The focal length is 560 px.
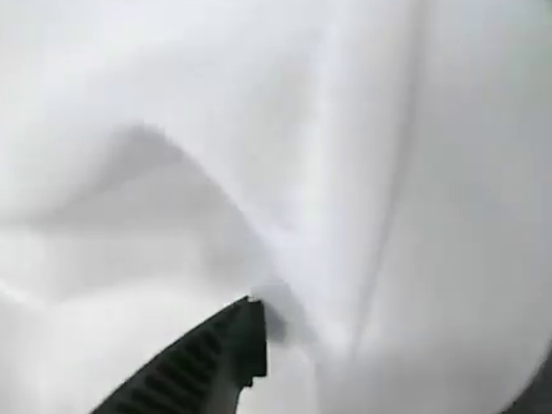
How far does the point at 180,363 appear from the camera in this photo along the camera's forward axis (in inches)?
4.15

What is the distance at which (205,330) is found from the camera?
11.5cm

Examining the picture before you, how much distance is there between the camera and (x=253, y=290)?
12.7cm

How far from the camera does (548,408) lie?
12.6 cm

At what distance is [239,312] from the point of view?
0.121m

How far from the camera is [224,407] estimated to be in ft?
0.351

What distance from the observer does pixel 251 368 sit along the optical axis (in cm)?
12.4

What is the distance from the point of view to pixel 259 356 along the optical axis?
0.125 metres
